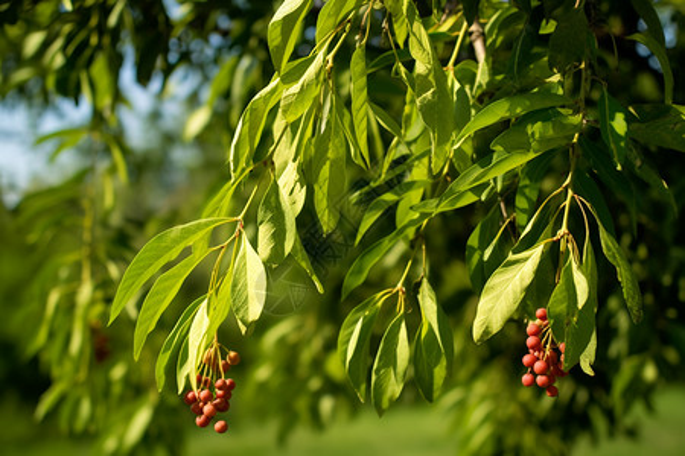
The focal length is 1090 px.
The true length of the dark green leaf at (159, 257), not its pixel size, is 9.8 cm.
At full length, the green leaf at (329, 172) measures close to 8.3 cm.
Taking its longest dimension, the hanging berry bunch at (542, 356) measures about 5.7 cm.
